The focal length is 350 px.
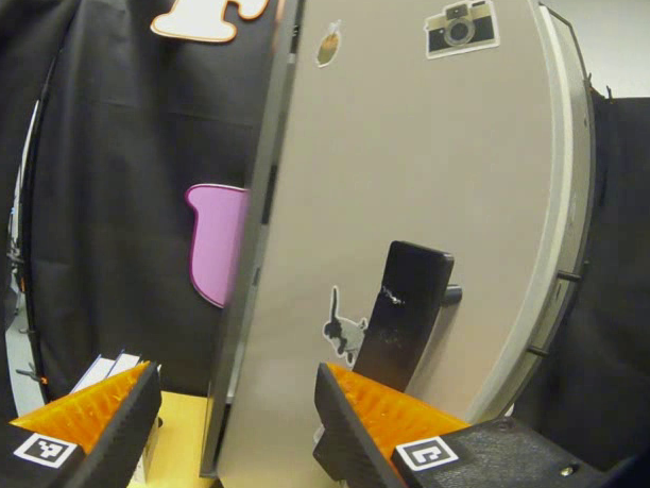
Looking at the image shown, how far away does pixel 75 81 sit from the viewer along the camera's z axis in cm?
45.4

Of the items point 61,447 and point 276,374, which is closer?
point 61,447

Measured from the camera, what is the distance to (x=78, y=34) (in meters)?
0.421

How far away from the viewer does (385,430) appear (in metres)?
0.096

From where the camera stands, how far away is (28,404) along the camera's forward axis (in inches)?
19.65

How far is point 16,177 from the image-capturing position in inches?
16.65

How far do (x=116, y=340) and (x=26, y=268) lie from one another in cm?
26.7

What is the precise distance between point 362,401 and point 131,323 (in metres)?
0.665

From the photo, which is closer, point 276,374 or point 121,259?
point 276,374

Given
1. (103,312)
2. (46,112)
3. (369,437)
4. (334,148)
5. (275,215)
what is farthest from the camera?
(103,312)

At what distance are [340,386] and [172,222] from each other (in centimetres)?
57.6

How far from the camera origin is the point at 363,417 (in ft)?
0.344

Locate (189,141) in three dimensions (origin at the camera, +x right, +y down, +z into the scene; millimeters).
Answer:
(-250, -220, 578)

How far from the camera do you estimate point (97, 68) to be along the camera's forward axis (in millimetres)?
475

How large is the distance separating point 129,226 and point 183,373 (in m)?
0.407

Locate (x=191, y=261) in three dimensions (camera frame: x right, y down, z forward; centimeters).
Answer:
(-26.1, 4.1, 63.4)

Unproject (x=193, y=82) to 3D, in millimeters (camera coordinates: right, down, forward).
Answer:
(-238, -355, 549)

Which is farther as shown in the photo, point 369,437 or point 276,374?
point 276,374

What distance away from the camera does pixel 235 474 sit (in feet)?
1.055

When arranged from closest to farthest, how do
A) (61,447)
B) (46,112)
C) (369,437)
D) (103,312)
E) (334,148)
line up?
(61,447) < (369,437) < (334,148) < (46,112) < (103,312)

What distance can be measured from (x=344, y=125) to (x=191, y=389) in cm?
76.5

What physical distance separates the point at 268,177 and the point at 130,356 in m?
0.429

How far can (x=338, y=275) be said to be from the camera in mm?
218
